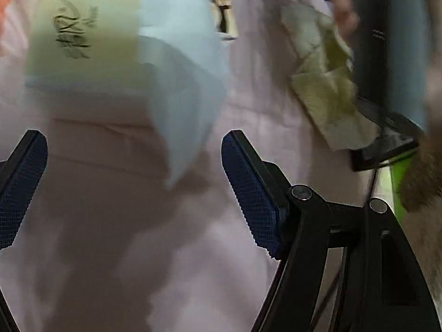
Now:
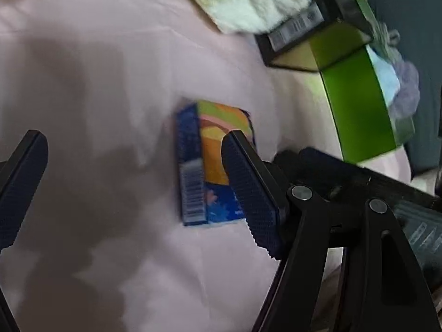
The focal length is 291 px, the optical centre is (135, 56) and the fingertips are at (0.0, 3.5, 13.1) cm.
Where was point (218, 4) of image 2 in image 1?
[332, 125]
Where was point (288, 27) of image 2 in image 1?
[381, 143]
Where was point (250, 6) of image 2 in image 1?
[356, 126]
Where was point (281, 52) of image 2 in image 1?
[370, 161]
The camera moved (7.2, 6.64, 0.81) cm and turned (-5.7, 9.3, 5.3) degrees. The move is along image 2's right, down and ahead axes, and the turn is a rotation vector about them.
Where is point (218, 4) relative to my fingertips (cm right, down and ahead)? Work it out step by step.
Same point in image 1: (332, 125)
Lens distortion: too large to triangulate
Depth: about 22.3 cm
Right of the camera: about 6.6 cm
Down from the camera: about -4.1 cm
From the fingertips = (right, down, depth) - fingertips = (6.6, -4.1, 22.3) - (0.0, 3.5, 13.1) = (6.6, -7.6, 9.2) cm
If I closed now, would that point be between the fingertips? no
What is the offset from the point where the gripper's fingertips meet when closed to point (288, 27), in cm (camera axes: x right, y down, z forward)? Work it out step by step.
Same point in image 1: (381, 143)
Lens distortion: too large to triangulate
Depth: about 23.4 cm
Right of the camera: about 13.7 cm
Down from the camera: about -2.6 cm
From the fingertips = (right, down, depth) - fingertips = (13.7, -2.6, 23.4) - (0.0, 3.5, 13.1) = (13.7, -6.1, 10.3) cm
If I closed now, would that point be between the fingertips? no
